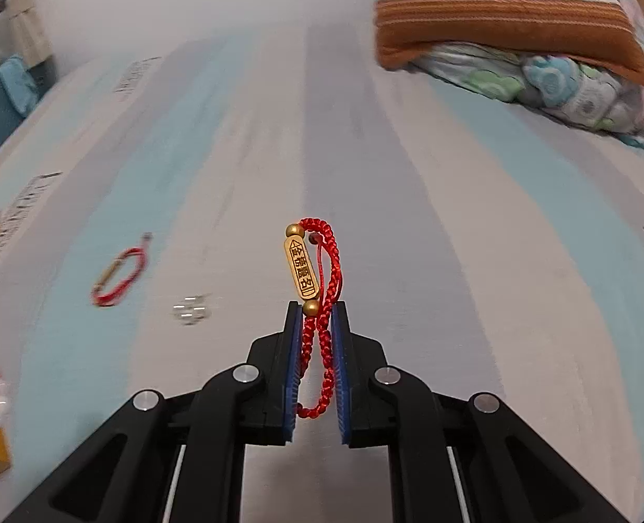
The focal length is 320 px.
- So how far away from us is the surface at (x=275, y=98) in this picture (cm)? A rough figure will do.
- 56 cm.
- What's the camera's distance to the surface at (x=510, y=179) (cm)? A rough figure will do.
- 37 cm.
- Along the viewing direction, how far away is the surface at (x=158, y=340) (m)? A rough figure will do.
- 0.24 m.
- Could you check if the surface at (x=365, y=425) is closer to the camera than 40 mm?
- No.
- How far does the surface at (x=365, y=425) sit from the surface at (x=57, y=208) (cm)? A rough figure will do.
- 53 cm.
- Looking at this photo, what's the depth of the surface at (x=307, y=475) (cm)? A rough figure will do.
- 18 cm.
